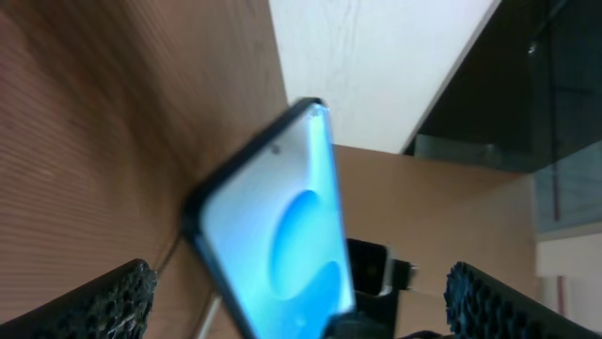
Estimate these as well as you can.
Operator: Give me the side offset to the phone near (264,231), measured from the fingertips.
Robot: left by 1.2cm
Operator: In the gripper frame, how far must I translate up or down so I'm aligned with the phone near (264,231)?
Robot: up by 0.9cm
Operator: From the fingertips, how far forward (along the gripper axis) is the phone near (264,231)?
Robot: 1.2cm
